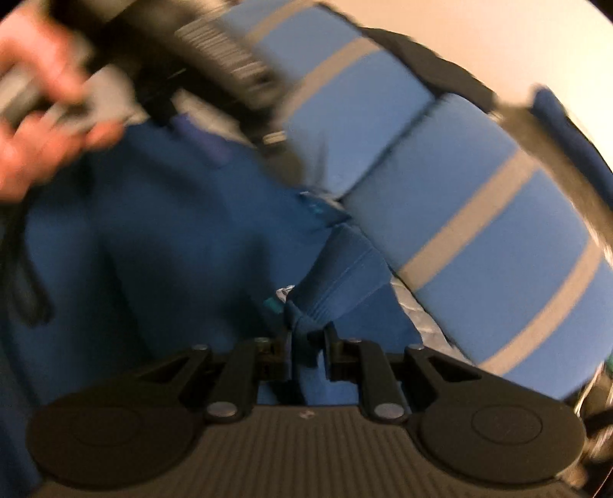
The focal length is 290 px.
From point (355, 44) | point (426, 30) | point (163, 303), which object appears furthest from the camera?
point (426, 30)

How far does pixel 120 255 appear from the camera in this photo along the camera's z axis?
7.97 inches

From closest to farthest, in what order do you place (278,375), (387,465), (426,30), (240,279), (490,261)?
(387,465)
(278,375)
(240,279)
(490,261)
(426,30)

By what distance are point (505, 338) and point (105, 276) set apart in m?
0.513

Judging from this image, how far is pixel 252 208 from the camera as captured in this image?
0.343m

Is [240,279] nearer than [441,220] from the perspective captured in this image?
Yes

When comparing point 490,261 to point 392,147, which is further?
point 392,147

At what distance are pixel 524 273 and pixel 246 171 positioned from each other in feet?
1.458

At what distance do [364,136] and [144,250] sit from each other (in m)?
0.386

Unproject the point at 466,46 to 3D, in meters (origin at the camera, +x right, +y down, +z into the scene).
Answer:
(0.452, -0.596, 0.529)

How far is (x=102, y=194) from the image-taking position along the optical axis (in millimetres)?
222

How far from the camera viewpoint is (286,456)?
0.140 ft

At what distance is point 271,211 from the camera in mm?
359

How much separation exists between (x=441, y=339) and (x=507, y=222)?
20.6 centimetres

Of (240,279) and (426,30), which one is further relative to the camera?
(426,30)

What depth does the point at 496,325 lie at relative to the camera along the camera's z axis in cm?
36.2

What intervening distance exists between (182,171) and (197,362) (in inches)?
11.45

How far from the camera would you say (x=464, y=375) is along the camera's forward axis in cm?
6.9

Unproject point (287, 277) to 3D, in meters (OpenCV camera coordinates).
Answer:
(-0.019, 0.019, 0.302)

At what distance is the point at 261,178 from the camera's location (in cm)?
39.3

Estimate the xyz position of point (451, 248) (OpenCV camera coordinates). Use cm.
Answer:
(22.2, -1.7, 39.1)

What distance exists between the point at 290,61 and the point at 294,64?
0.011m

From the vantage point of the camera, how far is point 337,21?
0.427m
